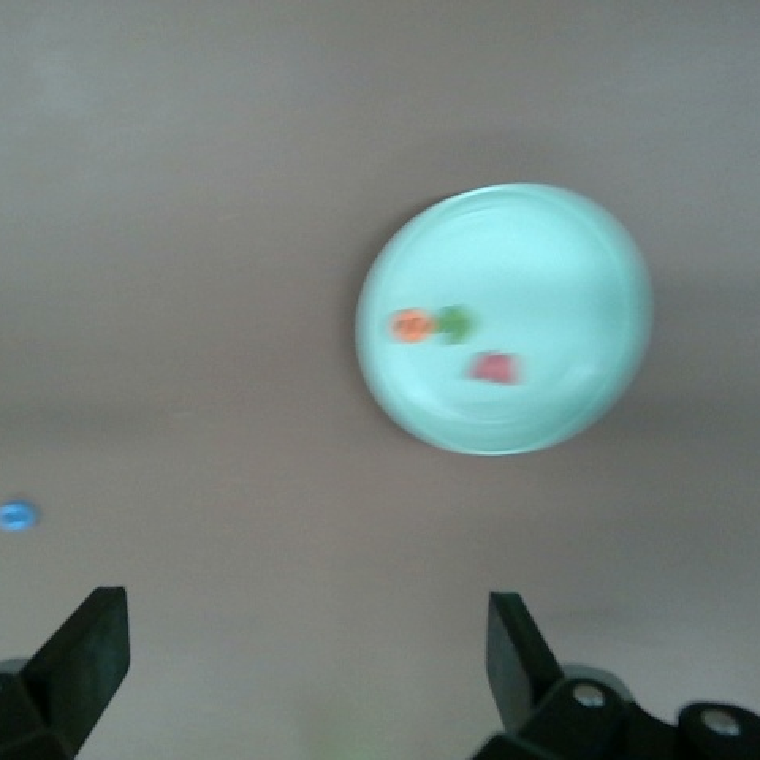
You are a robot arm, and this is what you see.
| tool tip to the blue plate at x=505, y=304 along axis | 30.2 cm |
| TCP centering move for the blue plate at x=505, y=304 | Right 12.6 cm and up 8.3 cm |
